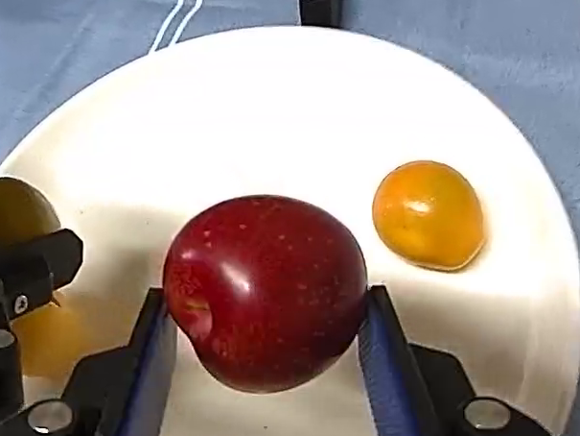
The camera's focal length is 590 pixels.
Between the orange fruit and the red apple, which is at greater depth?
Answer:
orange fruit
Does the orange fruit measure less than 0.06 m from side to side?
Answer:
Yes
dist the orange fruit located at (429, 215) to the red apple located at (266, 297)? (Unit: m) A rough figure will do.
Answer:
0.11
